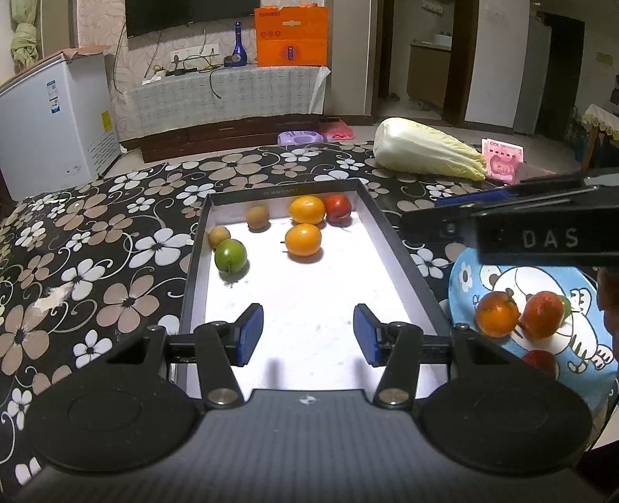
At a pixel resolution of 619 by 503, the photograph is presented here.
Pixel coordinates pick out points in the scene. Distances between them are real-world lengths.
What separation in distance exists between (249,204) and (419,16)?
376.4 cm

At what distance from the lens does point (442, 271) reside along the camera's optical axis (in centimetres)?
27.2

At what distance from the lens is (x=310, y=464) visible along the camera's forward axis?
40mm

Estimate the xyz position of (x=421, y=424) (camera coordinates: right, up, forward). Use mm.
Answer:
(24, -38, 49)

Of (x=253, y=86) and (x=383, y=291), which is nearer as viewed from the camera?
(x=383, y=291)

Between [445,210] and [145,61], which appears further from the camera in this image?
[145,61]

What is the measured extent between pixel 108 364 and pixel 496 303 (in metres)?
0.243

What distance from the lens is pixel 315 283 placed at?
258mm

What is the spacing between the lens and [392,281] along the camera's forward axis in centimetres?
25.5

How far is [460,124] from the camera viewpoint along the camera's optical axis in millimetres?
2369

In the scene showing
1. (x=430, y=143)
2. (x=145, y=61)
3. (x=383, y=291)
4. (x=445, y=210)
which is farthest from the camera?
(x=145, y=61)

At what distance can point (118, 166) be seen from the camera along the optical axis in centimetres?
162.7

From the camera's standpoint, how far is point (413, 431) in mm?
46

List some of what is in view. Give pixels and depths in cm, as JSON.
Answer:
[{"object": "flowered tablecloth", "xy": [115, 240], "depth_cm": 30.5}, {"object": "black-walled white tray", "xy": [192, 271], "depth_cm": 21.6}, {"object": "napa cabbage", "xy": [425, 149], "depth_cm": 39.8}, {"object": "orange fruit", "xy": [496, 313], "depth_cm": 18.7}, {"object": "blue cartoon plate", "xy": [464, 279], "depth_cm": 23.5}]

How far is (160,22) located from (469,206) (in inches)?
85.56

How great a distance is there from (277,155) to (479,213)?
0.435 m

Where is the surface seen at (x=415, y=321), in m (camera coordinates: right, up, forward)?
(0.085, -0.063, 0.213)

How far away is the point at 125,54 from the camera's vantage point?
1.404 metres
